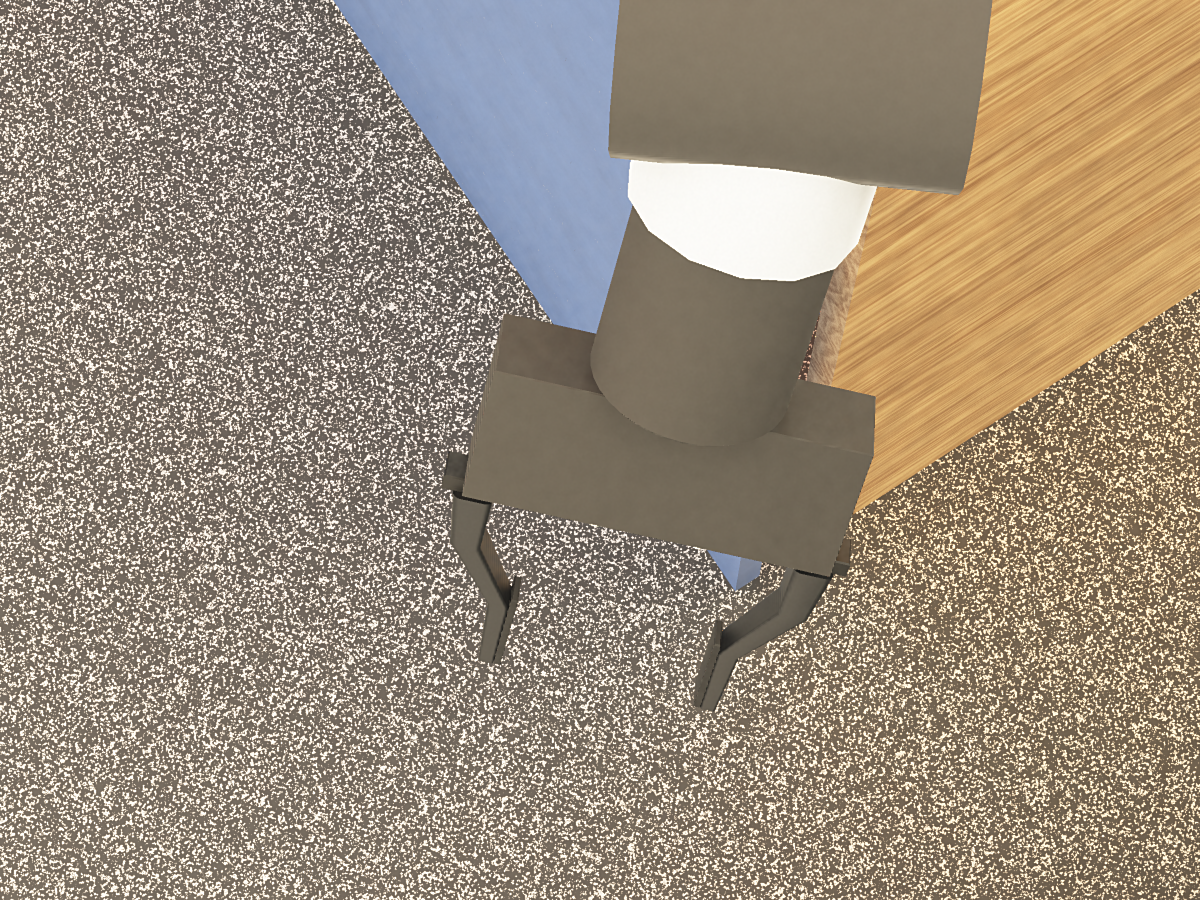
Which object, the surface at column 126, row 96 or the surface at column 737, row 264, has more distance to the camera?
surface at column 126, row 96
Who's closer to the camera, the surface at column 897, row 303 or the surface at column 272, row 569?
surface at column 897, row 303
What is the distance between the surface at column 126, row 96 and the surface at column 897, row 303, measured point to point? Use feet. Just the number.
2.7
The surface at column 1036, row 801 and the surface at column 721, row 465: which one is nearer to the camera?
surface at column 721, row 465
